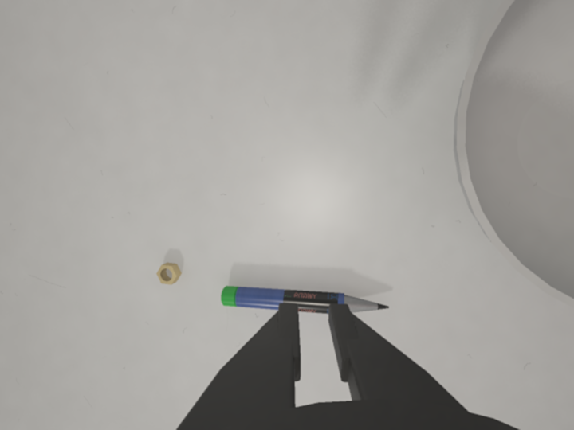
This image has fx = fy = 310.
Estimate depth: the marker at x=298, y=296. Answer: 7.2 inches.
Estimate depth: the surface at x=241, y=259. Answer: 7.8 inches.
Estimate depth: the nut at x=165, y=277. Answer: 8.2 inches.
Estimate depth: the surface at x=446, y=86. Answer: 6.5 inches.
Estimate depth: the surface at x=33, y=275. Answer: 9.2 inches.
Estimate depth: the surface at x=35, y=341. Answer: 9.5 inches.
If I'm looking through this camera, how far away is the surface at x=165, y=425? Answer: I'd estimate 8.8 inches.
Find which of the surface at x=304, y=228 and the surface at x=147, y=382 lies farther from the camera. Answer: The surface at x=147, y=382 is further.
